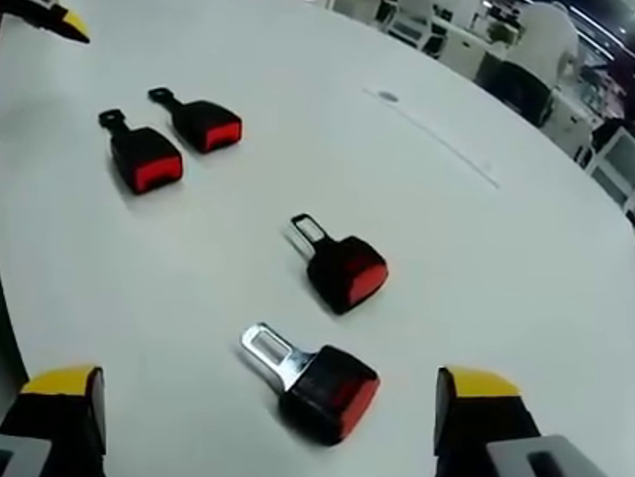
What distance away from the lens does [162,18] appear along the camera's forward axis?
2.174 ft

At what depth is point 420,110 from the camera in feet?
2.165

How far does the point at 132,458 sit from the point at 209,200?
9.05 inches

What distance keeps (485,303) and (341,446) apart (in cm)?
22.8

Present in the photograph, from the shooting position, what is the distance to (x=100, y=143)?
12.05 inches

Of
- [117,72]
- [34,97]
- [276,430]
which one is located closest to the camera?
[276,430]

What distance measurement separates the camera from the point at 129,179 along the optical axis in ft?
0.873

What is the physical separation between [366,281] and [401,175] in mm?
240

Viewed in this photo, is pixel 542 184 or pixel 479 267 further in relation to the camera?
pixel 542 184

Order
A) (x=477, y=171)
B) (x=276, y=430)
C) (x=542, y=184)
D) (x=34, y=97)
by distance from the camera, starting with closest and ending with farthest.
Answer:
(x=276, y=430) → (x=34, y=97) → (x=477, y=171) → (x=542, y=184)

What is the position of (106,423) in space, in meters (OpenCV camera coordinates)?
(-0.119, 0.114, 0.149)

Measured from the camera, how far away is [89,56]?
0.441m

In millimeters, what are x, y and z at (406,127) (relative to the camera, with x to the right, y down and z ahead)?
(169, -200, 584)

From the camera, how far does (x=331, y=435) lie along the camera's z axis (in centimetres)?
17.8

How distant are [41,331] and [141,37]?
25.47 inches

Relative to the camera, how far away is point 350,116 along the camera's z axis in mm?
536

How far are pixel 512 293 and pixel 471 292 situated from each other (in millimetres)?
81

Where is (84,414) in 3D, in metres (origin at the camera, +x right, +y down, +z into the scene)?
(-0.060, 0.049, 0.065)

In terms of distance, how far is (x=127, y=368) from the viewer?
17.7cm

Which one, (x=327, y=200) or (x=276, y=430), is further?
(x=327, y=200)

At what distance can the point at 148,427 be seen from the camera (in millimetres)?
159

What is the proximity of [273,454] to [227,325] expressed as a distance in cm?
9.6

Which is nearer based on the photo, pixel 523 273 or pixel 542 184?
pixel 523 273
